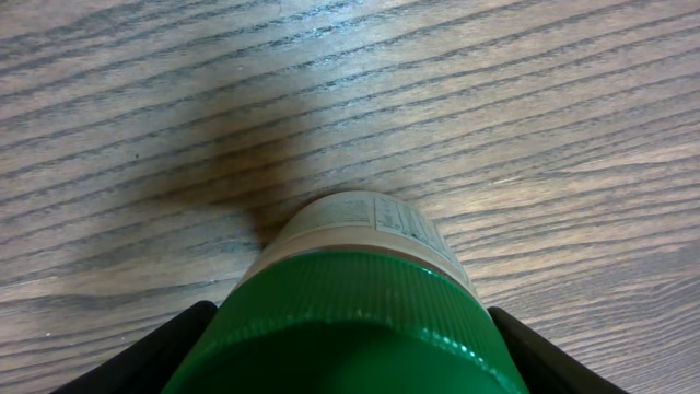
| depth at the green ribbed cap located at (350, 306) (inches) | 2.4 |
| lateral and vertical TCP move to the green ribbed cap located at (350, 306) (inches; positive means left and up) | 0.0, 1.1 |
